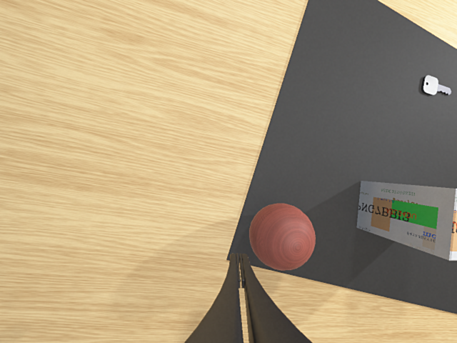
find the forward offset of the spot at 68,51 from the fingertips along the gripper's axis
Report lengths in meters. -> 0.060 meters
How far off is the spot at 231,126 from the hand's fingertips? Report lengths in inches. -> 4.7 inches
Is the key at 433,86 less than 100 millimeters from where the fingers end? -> no
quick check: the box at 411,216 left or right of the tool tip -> right
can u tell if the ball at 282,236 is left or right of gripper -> right
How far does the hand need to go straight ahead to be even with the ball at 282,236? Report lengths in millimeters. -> 16 millimeters
